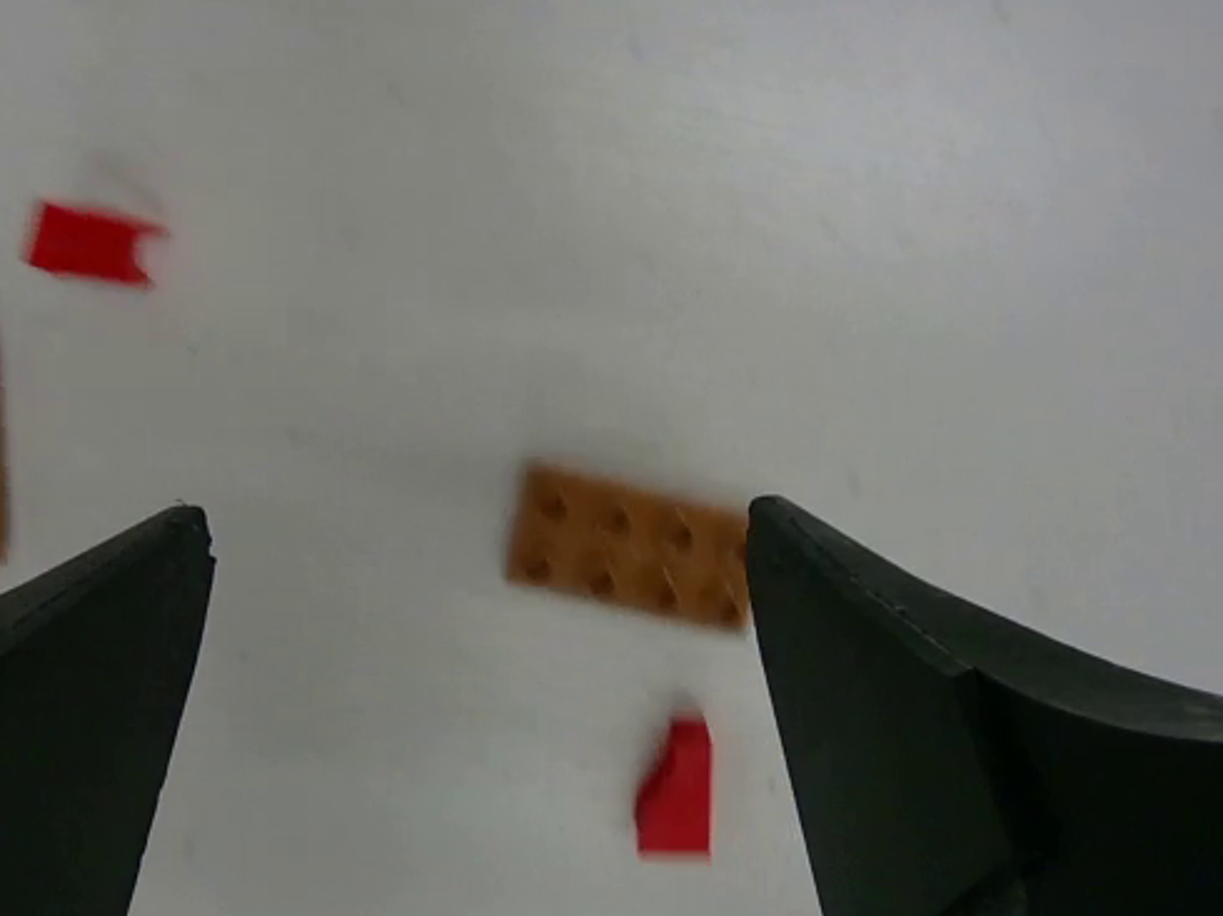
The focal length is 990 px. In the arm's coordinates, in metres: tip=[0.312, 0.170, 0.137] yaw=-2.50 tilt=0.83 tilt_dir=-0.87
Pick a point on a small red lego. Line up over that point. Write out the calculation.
Small red lego: at (675, 797)
Spot straight below the gripper: (521, 446)
Gap right in the image ≈ 0.040 m
Gap up in the image ≈ -0.091 m
Image right, in the arm's axes = (cos(yaw), sin(yaw)) = (cos(-2.50), sin(-2.50)) = (-0.801, -0.598)
Image up, in the arm's axes = (-sin(yaw), cos(yaw)) = (0.598, -0.801)
Move = gap right × image right + gap up × image up = 0.040 × (-0.801, -0.598) + (-0.091) × (0.598, -0.801) = (-0.086, 0.049) m
Goal = tip + move = (0.312, 0.170) + (-0.086, 0.049) = (0.226, 0.219) m
Length of the move = √((-0.086)² + 0.049²) = 0.099 m
Already lined up (within 0.02 m)? 0.099 ≥ 0.02, so no
